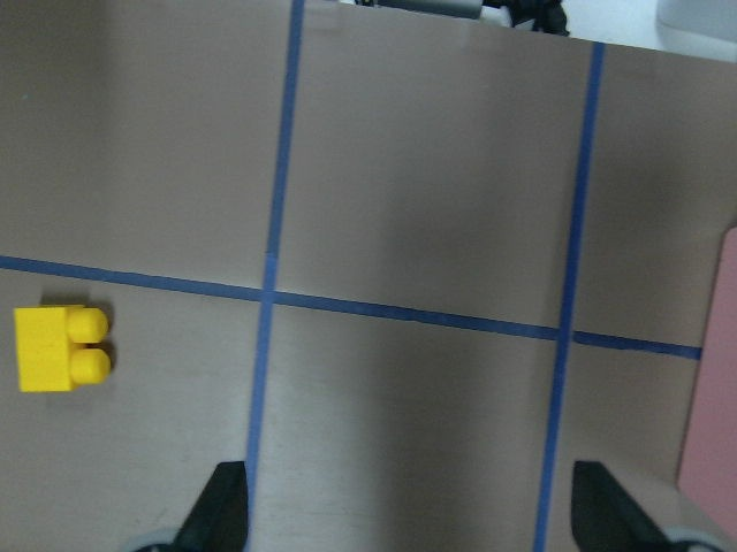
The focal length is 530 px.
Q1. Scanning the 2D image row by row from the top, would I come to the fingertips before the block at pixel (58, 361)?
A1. No.

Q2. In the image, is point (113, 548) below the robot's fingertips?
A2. Yes.

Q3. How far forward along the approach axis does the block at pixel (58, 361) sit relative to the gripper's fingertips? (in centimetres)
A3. I'd say 23.1 cm.

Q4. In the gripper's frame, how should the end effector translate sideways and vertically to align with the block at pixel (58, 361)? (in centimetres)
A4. It's 24.7 cm left and 3.1 cm down.

